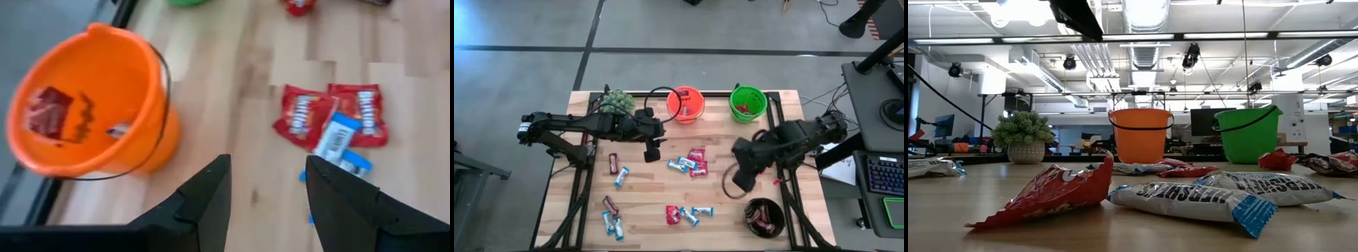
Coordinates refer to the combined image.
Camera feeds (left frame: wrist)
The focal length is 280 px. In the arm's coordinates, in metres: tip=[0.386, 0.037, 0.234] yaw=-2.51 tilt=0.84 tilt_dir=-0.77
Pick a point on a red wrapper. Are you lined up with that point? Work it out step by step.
Red wrapper: at (48, 113)
Going straight down, the gripper lands at: (293, 230)
Error right in the picture ≈ -0.267 m
Error up in the picture ≈ 0.121 m
Picture right, in the arm's axes = (cos(yaw), sin(yaw)) = (cos(-2.51), sin(-2.51)) = (-0.807, -0.590)
Picture up, in the arm's axes = (-sin(yaw), cos(yaw)) = (0.590, -0.807)
Move = error right * picture right + error up * picture up = -0.267 * (-0.807, -0.590) + 0.121 * (0.590, -0.807) = (0.287, 0.060) m
Goal = tip + move = (0.386, 0.037) + (0.287, 0.060) = (0.673, 0.097) m
Length of the move = sqrt(0.287^2 + 0.060^2) = 0.293 m
Lined up (within 0.02 m)? 0.293 >= 0.02, so no
